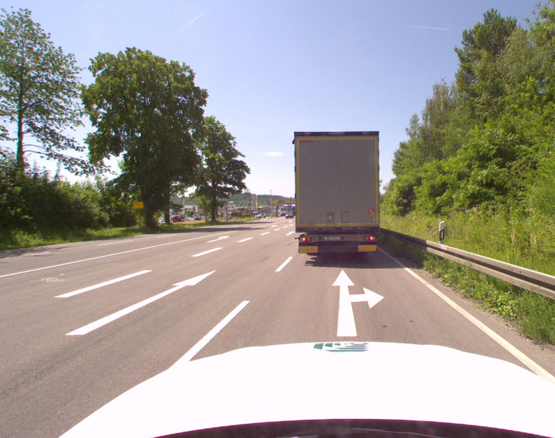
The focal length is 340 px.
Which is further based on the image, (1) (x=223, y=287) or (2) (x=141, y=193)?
(2) (x=141, y=193)

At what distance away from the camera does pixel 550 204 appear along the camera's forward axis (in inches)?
382

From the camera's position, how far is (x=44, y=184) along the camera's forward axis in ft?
96.8

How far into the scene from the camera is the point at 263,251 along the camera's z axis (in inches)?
562

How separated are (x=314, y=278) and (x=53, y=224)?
87.5 feet

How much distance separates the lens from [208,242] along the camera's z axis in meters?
18.9

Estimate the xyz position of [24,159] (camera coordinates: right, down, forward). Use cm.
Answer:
(-1850, -449, 2913)

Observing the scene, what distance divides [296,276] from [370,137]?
4.71 meters

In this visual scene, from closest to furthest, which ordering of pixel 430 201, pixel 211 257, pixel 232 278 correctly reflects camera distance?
pixel 232 278 < pixel 211 257 < pixel 430 201

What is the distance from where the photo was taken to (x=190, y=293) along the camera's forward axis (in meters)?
7.20

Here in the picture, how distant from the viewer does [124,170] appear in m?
38.6

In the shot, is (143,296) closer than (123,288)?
Yes

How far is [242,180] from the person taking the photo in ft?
203

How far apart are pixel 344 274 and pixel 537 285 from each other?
4771mm

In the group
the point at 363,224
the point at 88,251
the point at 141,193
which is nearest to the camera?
the point at 363,224

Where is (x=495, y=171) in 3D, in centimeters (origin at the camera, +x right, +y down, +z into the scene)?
(986, -212, 1375)

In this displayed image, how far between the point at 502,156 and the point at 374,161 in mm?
8999

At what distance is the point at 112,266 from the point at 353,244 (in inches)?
289

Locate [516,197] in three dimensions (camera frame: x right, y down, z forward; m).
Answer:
(10.08, -0.86, 12.69)

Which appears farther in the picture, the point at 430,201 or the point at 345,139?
the point at 430,201

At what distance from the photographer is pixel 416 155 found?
122ft

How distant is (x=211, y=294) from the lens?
694 cm

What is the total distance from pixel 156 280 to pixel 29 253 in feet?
36.0
